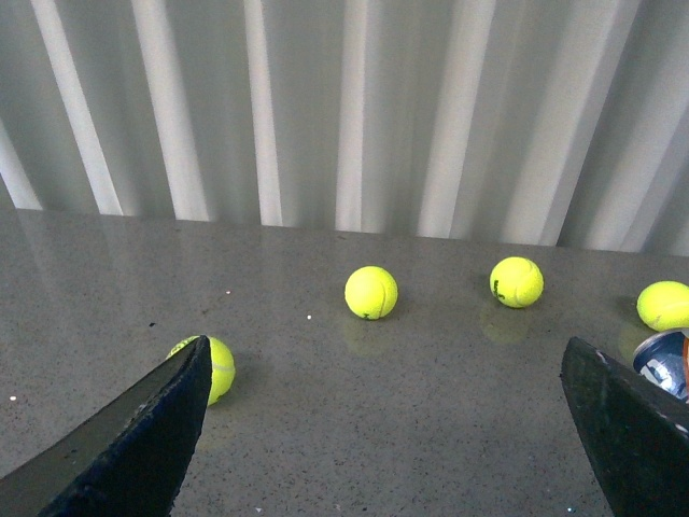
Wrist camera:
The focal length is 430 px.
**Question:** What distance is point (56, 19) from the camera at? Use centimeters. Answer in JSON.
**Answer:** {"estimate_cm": 60.4}

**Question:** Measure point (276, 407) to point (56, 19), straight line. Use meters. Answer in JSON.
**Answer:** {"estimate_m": 0.620}

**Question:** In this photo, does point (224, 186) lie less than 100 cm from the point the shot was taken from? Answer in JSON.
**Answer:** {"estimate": true}

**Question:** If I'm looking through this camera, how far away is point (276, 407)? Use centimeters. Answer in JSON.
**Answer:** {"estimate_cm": 43.1}

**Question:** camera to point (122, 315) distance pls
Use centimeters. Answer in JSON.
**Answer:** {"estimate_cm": 54.5}

